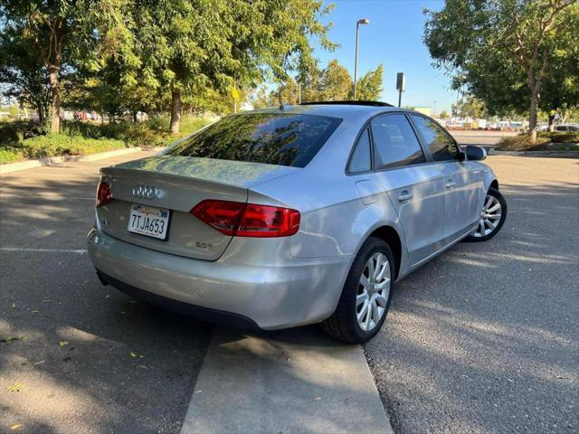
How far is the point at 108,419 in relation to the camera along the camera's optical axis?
2383 mm

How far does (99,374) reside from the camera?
2.77 meters

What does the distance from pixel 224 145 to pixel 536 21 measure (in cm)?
1982

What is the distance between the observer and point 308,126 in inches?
133

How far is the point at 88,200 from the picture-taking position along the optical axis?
8016 millimetres

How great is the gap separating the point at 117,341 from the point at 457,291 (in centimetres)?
288

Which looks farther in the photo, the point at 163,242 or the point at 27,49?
the point at 27,49

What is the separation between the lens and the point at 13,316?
11.5ft

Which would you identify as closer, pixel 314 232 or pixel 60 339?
pixel 314 232

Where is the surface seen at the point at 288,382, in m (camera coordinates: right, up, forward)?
(-0.01, -0.98, 2.77)

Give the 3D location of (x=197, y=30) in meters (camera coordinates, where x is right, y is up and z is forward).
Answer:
(-2.98, 6.06, 15.20)

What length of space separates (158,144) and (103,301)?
18.9m

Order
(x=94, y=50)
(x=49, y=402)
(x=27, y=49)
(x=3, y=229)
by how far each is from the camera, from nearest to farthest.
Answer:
(x=49, y=402) → (x=3, y=229) → (x=94, y=50) → (x=27, y=49)

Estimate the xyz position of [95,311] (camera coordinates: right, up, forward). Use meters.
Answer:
(-1.50, -0.73, 3.62)

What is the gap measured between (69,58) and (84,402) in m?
17.7

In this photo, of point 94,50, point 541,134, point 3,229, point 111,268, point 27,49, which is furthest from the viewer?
point 541,134

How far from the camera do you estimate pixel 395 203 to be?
337cm

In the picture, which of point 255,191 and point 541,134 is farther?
point 541,134

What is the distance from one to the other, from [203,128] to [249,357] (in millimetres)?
2070

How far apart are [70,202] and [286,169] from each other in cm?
620

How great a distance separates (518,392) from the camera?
268 centimetres

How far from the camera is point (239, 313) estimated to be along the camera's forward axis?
256 cm

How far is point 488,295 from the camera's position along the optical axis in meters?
4.13
